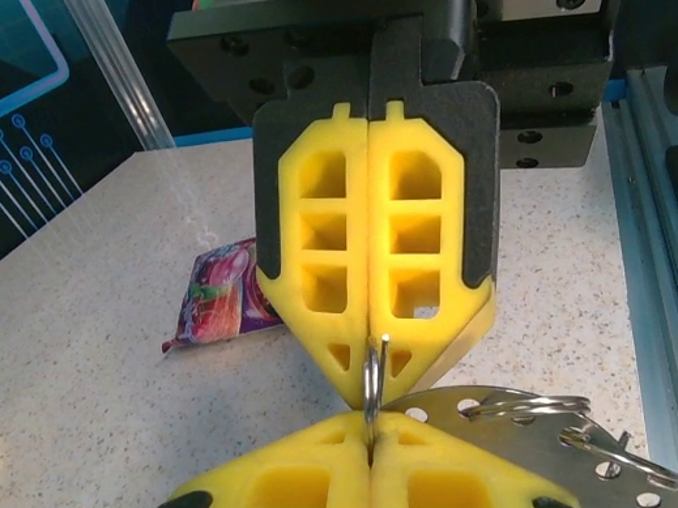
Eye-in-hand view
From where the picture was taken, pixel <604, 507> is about 9.8 centimeters away.
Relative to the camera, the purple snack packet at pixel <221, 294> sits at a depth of 40.5 centimeters.
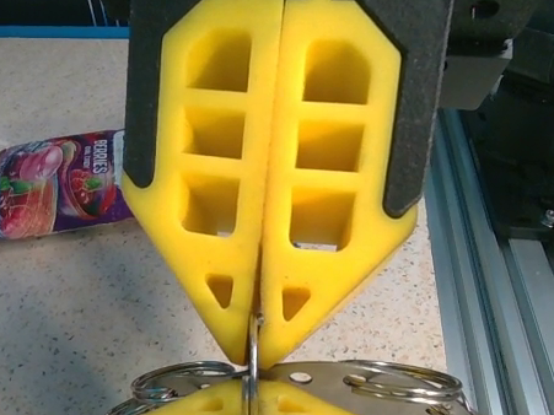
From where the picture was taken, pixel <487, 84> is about 12.5 centimeters away.
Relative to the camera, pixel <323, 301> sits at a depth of 7.9 centimeters.
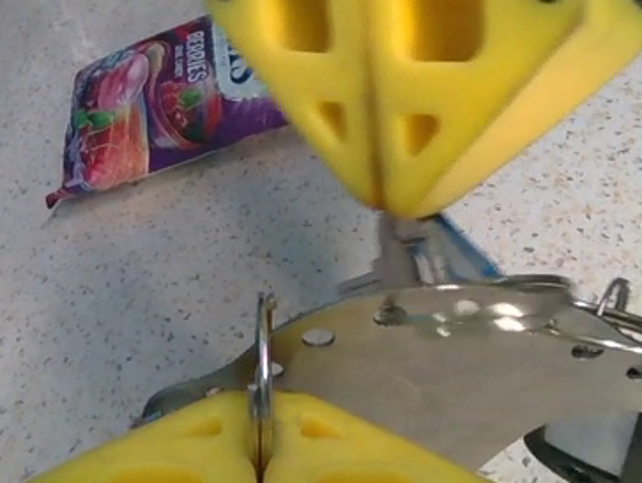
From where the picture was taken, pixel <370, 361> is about 10.2 centimeters away.
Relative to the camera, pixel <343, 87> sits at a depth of 8.6 centimeters.
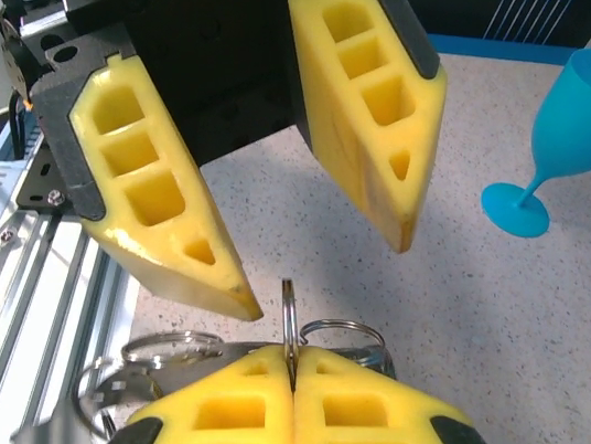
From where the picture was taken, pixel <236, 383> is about 7.4 centimeters away.
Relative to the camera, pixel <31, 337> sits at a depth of 31.4 centimeters.
